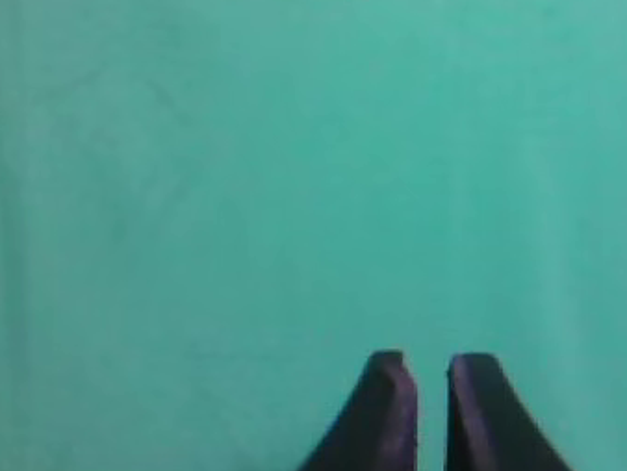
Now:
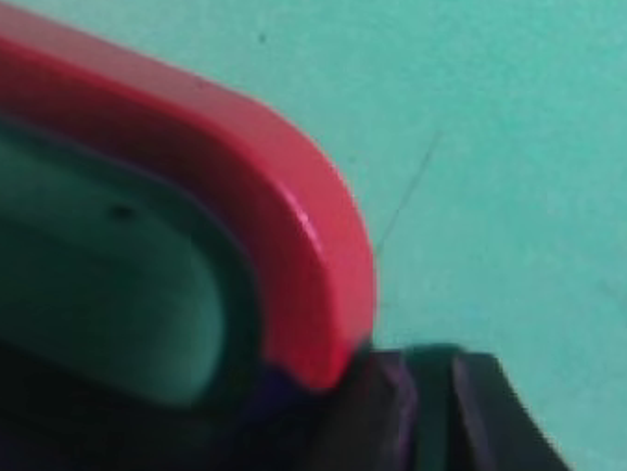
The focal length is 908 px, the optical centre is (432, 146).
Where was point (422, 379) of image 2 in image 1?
on the gripper
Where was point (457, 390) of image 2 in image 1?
on the gripper
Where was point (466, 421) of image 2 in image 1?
on the gripper
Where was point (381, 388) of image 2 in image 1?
on the gripper
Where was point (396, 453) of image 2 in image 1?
on the gripper
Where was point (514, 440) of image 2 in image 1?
on the gripper
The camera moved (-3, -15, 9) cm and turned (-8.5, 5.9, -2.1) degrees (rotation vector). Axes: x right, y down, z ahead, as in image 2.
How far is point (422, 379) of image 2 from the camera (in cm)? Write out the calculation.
Match in image 1: it moves with the camera, so can't triangulate
Depth by eye ~ 10.4 cm
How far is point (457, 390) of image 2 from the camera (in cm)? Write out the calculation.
Match in image 1: it moves with the camera, so can't triangulate
Depth by eye ~ 10.1 cm
